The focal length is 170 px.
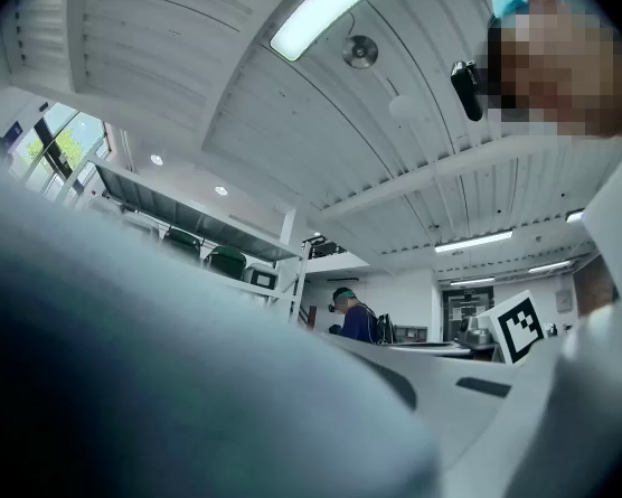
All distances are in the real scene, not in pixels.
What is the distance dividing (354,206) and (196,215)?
181.0 cm

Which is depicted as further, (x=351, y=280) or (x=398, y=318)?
(x=351, y=280)

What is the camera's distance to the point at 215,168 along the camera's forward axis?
1.67m

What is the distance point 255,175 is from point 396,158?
5.486 ft

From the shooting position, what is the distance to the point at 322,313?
5.29 metres

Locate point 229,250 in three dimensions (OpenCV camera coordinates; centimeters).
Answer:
(-63.4, 1.0, 123.7)

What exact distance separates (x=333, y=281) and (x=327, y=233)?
9.863ft

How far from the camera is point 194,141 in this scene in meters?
1.40

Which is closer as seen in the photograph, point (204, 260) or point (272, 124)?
point (204, 260)

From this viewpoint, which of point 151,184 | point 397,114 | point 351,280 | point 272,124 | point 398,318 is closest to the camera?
point 151,184

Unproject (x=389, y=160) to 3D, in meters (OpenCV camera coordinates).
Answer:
(0.857, -0.946, 1.618)

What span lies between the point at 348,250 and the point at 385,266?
1376mm

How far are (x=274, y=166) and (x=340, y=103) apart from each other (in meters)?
1.08

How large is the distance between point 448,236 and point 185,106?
14.110 ft

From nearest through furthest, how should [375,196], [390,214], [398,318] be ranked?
[375,196]
[390,214]
[398,318]

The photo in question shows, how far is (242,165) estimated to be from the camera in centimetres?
188.5

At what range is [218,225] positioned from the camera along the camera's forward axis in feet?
4.17

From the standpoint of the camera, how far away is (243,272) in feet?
4.33

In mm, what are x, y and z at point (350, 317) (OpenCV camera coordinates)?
(338, 577, 1363)

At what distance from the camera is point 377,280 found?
4.67 metres

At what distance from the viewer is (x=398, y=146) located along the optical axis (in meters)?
1.44

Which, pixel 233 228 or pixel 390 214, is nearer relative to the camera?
pixel 233 228

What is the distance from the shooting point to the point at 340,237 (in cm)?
304.4
